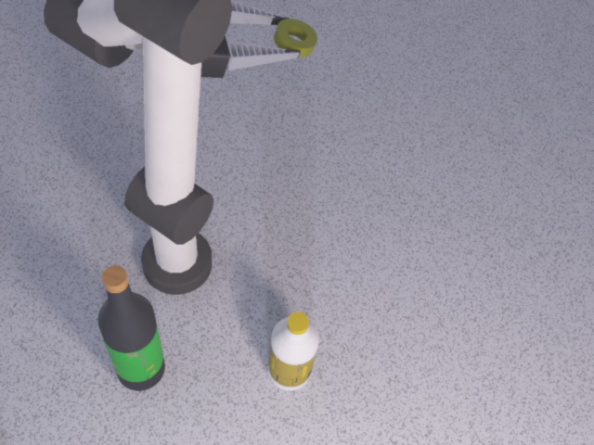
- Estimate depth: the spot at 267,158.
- Roughly 136.4 cm
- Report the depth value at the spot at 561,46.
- Roughly 161.0 cm
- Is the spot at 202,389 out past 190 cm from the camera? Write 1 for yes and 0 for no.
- 0
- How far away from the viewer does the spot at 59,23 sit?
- Roughly 95.5 cm
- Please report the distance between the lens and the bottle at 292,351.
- Roughly 99.8 cm
